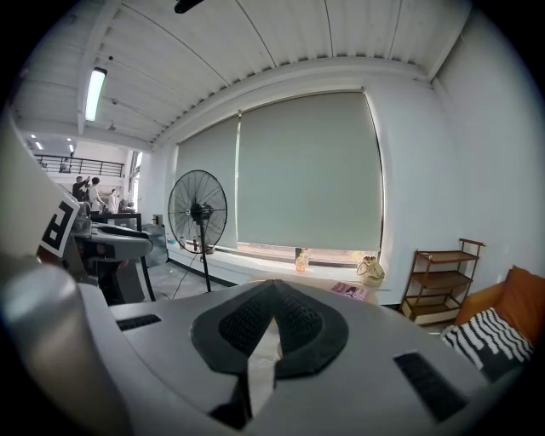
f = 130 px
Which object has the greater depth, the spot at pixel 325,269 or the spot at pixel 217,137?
the spot at pixel 217,137
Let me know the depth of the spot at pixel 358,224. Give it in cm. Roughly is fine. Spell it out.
one hundred twenty-one centimetres
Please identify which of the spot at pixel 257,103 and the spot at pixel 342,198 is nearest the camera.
the spot at pixel 342,198
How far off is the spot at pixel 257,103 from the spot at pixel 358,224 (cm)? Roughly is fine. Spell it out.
two hundred nine centimetres
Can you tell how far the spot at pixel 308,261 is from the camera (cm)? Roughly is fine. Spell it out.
one hundred forty-three centimetres
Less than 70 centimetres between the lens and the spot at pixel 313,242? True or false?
false
